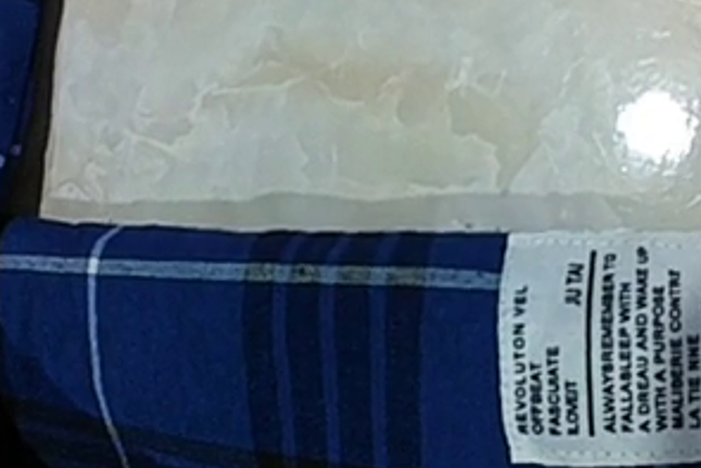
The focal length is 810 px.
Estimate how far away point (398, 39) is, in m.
0.174
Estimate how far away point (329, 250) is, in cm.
15.6
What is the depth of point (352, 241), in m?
0.156
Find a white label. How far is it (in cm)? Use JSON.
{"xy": [645, 340], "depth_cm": 13.1}
